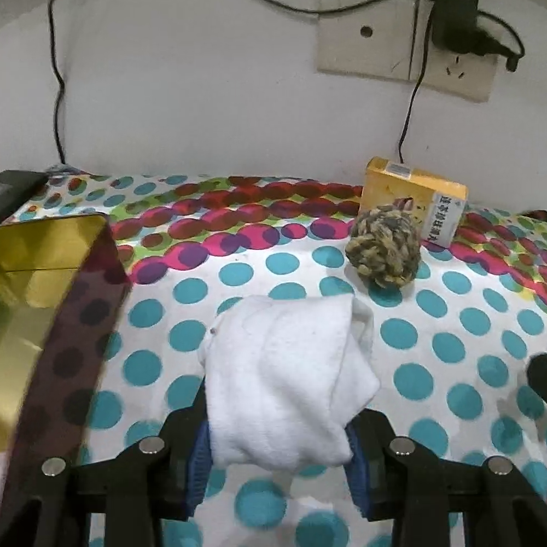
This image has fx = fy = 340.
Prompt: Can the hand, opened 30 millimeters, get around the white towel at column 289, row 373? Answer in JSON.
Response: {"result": false}

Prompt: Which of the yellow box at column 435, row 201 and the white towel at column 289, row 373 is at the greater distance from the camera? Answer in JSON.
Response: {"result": "yellow box"}

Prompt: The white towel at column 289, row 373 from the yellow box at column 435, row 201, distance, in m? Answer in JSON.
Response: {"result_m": 0.217}

